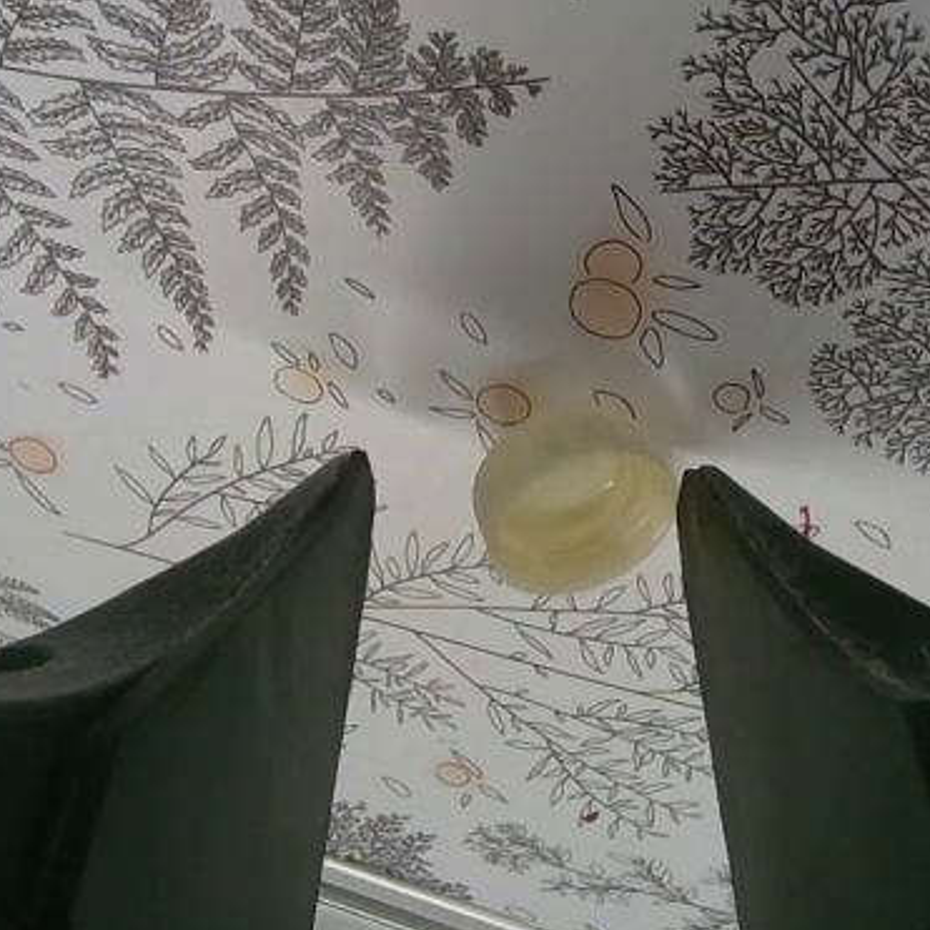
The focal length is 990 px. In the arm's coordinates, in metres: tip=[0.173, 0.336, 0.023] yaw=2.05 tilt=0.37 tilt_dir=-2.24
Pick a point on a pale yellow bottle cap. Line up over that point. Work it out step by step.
Pale yellow bottle cap: pixel (575, 497)
Where the gripper would land: (525, 467)
Gap right in the image ≈ 0.008 m
Gap up in the image ≈ -0.004 m
Image right, in the arm's axes = (cos(yaw), sin(yaw)) = (cos(2.05), sin(2.05)) = (-0.461, 0.887)
Image up, in the arm's axes = (-sin(yaw), cos(yaw)) = (-0.887, -0.461)
Move = gap right * image right + gap up * image up = 0.008 * (-0.461, 0.887) + (-0.004) * (-0.887, -0.461) = (0.000, 0.009) m
New position = tip + move = (0.173, 0.336) + (0.000, 0.009) = (0.173, 0.345) m
Length of the move = sqrt(0.000^2 + 0.009^2) = 0.009 m
Lined up to begin with (within 0.02 m)? 0.009 < 0.02, so yes
